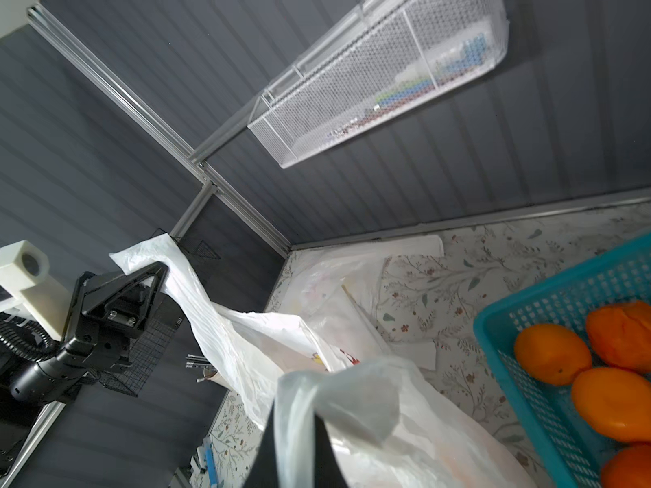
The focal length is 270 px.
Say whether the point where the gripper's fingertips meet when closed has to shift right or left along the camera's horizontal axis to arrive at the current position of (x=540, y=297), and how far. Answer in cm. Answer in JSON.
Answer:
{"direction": "right", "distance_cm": 29.3}

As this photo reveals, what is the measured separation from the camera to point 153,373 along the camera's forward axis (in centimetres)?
73.4

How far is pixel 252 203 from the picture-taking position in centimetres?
97.3

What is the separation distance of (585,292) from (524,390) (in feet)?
0.473

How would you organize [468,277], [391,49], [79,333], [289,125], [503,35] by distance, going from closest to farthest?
[79,333], [503,35], [391,49], [289,125], [468,277]

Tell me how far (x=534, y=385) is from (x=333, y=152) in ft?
1.761

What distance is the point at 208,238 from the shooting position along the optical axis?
2.927 feet

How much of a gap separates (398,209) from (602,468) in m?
0.520

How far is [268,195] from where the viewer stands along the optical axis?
2.963 ft

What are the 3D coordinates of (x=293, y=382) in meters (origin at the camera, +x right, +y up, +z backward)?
(-0.011, -0.042, -0.090)

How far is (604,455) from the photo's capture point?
355 mm

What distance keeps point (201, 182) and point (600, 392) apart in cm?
97.8

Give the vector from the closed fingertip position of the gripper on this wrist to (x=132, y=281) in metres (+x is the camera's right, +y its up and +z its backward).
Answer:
(-0.179, 0.015, -0.153)

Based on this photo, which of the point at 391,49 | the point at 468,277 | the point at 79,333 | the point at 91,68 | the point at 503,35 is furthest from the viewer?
the point at 91,68

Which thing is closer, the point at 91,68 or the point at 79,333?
the point at 79,333

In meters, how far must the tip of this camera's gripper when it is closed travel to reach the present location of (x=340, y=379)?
0.015

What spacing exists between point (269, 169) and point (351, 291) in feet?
1.326

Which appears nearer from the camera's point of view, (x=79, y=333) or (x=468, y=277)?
(x=79, y=333)

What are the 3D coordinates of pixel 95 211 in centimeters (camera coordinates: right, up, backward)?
(-61.0, 8.0, -66.4)

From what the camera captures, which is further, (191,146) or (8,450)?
(191,146)

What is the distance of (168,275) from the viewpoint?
26.6cm

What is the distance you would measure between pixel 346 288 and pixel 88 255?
0.673 metres

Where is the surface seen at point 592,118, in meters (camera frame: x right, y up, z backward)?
(0.392, 0.174, -0.445)

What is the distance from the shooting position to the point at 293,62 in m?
0.501

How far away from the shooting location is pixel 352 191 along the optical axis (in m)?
0.749

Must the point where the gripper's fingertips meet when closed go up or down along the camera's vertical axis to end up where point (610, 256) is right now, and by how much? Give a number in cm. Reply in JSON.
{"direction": "up", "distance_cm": 3.5}

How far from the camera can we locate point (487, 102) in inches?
18.47
